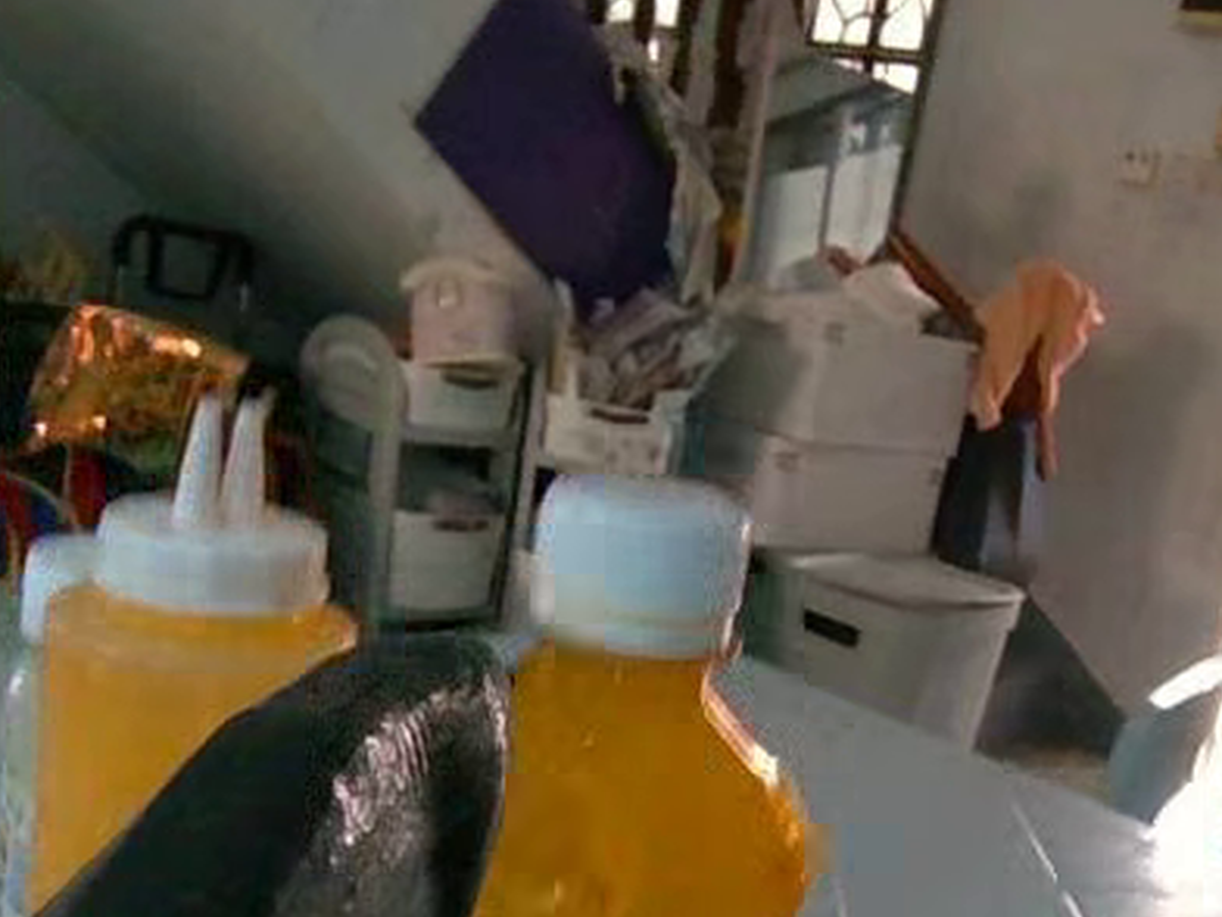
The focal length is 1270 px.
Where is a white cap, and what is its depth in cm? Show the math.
Pixel: (640, 559)
Edge pixels: (534, 561), (742, 573)
Size in the image = sqrt((742 - 534)**2 + (573 - 561)**2) = 208 px
Actual size ~ 2.7 cm
Depth = focal length * actual size / size in the image = 1270 * 2.7 / 208 = 16.5 cm
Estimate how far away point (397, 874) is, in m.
0.075
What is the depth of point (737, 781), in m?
0.170
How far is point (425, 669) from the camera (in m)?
0.090
